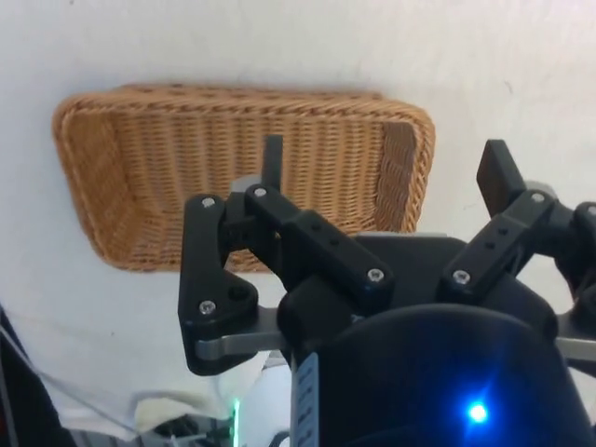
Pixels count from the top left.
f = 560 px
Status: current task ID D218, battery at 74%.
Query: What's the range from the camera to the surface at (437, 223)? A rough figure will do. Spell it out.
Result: five hundred eighty-five millimetres
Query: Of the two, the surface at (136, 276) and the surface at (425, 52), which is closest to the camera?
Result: the surface at (425, 52)
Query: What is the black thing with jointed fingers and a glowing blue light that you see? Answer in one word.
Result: Gripper
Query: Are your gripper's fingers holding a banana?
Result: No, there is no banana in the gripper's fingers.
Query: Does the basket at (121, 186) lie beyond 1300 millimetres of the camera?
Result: no
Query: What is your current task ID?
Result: It is D218.
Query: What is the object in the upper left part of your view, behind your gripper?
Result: It is a wicker basket.
